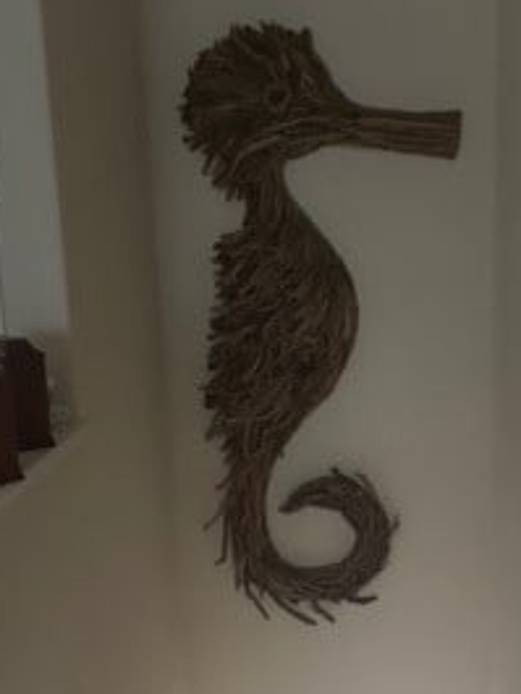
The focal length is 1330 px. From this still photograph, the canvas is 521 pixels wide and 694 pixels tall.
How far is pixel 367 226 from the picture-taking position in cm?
301

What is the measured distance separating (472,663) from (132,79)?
5.08 ft

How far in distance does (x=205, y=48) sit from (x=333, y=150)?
1.13 feet

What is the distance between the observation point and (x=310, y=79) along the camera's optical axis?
292cm

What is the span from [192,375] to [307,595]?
0.59 meters

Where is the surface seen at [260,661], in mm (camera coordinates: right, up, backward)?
(-3, -767, -3189)

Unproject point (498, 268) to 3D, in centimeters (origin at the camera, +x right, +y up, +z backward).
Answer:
(52, 17, -290)

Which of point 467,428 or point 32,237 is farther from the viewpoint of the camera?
point 467,428

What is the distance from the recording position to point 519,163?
2.51m

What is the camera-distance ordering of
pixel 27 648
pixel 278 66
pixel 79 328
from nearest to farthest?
1. pixel 27 648
2. pixel 79 328
3. pixel 278 66

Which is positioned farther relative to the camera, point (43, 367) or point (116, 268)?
point (116, 268)

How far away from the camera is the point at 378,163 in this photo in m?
2.99

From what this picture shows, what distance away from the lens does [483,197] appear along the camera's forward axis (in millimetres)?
2972

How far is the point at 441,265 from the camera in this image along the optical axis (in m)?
3.00

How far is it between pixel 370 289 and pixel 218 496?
0.60 meters

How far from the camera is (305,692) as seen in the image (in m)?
3.20

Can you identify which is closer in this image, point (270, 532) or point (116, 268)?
point (116, 268)

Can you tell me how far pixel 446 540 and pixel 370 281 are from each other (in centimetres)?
64

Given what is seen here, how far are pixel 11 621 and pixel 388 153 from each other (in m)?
1.52

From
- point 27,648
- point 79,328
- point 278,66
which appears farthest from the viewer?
point 278,66

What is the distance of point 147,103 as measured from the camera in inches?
118

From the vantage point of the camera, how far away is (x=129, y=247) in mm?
2773

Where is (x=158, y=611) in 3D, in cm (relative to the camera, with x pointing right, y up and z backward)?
(-23, -58, -290)
